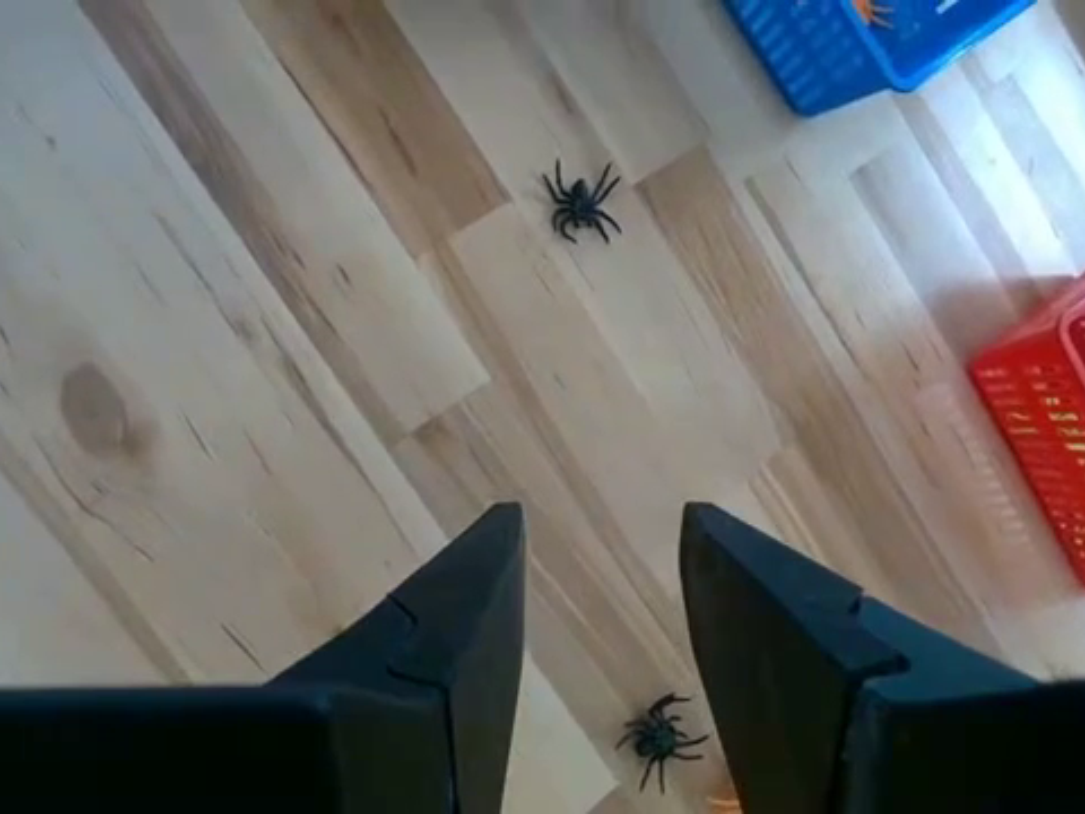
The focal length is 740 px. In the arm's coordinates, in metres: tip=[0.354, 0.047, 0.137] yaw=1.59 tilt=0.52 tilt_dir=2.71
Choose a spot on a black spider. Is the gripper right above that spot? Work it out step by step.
Black spider: at (658, 742)
Spot straight below the gripper: (472, 505)
Offset right in the picture ≈ 0.068 m
Offset up in the picture ≈ -0.085 m
Picture right, in the arm's axes = (cos(yaw), sin(yaw)) = (cos(1.59), sin(1.59)) = (-0.019, 1.000)
Picture up, in the arm's axes = (-sin(yaw), cos(yaw)) = (-1.000, -0.019)
Move = offset right × picture right + offset up × picture up = 0.068 × (-0.019, 1.000) + (-0.085) × (-1.000, -0.019) = (0.084, 0.070) m
Goal = tip + move = (0.354, 0.047) + (0.084, 0.070) = (0.438, 0.117) m
Length of the move = √(0.084² + 0.070²) = 0.109 m
Lined up (within 0.02 m)? 0.109 ≥ 0.02, so no
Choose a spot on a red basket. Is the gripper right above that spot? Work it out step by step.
Red basket: at (1065, 371)
Spot straight below the gripper: (472, 505)
Offset right in the picture ≈ 0.216 m
Offset up in the picture ≈ 0.049 m
Picture right, in the arm's axes = (cos(yaw), sin(yaw)) = (cos(1.59), sin(1.59)) = (-0.019, 1.000)
Picture up, in the arm's axes = (-sin(yaw), cos(yaw)) = (-1.000, -0.019)
Move = offset right × picture right + offset up × picture up = 0.216 × (-0.019, 1.000) + 0.049 × (-1.000, -0.019) = (-0.053, 0.215) m
Goal = tip + move = (0.354, 0.047) + (-0.053, 0.215) = (0.301, 0.262) m
Length of the move = √((-0.053)² + 0.215²) = 0.221 m
Lined up (within 0.02 m)? 0.221 ≥ 0.02, so no
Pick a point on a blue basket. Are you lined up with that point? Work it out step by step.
Blue basket: at (839, 57)
Spot straight below the gripper: (472, 505)
Offset right in the picture ≈ 0.127 m
Offset up in the picture ≈ 0.161 m
Picture right, in the arm's axes = (cos(yaw), sin(yaw)) = (cos(1.59), sin(1.59)) = (-0.019, 1.000)
Picture up, in the arm's axes = (-sin(yaw), cos(yaw)) = (-1.000, -0.019)
Move = offset right × picture right + offset up × picture up = 0.127 × (-0.019, 1.000) + 0.161 × (-1.000, -0.019) = (-0.163, 0.124) m
Goal = tip + move = (0.354, 0.047) + (-0.163, 0.124) = (0.191, 0.171) m
Length of the move = √((-0.163)² + 0.124²) = 0.205 m
Lined up (within 0.02 m)? 0.205 ≥ 0.02, so no
